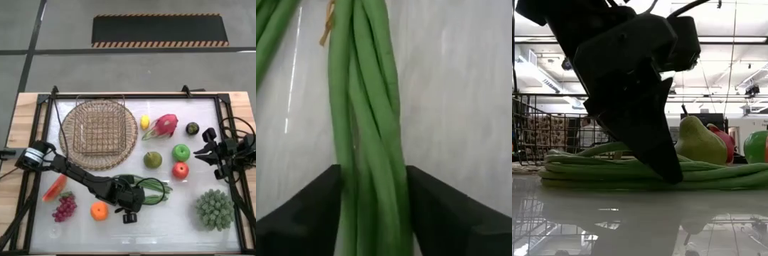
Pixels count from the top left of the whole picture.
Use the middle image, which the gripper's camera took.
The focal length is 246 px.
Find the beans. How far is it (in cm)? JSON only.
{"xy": [372, 192], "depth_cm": 10.5}
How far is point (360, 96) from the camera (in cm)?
11.2
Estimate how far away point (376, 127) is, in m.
0.110
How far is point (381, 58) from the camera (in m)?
0.117
